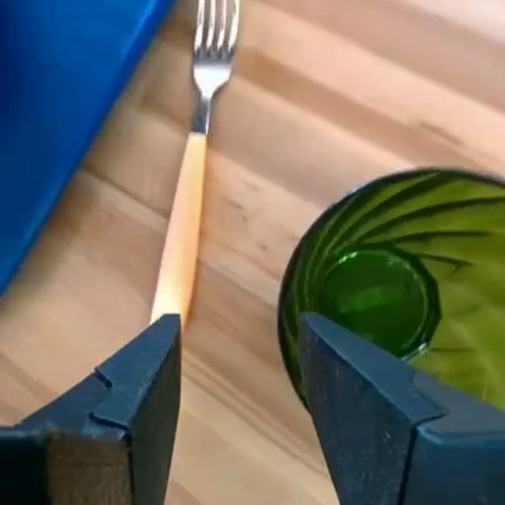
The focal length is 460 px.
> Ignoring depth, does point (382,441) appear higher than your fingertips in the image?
no
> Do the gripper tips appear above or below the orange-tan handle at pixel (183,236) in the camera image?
below
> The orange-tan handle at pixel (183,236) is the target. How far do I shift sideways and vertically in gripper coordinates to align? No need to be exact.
2 cm to the left / 2 cm down
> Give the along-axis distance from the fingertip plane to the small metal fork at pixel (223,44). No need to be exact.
approximately 19 cm
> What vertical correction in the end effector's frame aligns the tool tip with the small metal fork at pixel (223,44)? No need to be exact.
8 cm up
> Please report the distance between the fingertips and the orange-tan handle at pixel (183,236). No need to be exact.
approximately 14 cm
